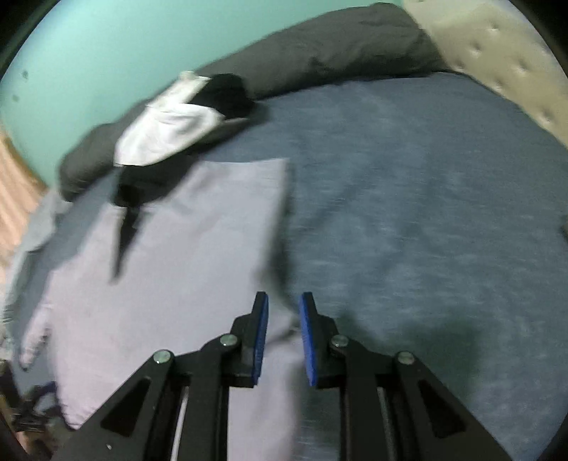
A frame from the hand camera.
Could you estimate how far pixel (267, 137) is from the camera? [mm] -> 378
Verify: pixel (220, 313) has smaller depth from the camera than pixel (430, 197). -> Yes.
Need depth of pixel (206, 334) from the camera. [mm] -> 142
Which is nearer to the camera, would you say: pixel (266, 400) or pixel (288, 161)? -> pixel (266, 400)
How far back from the lens is pixel (363, 105)? [mm] -> 368
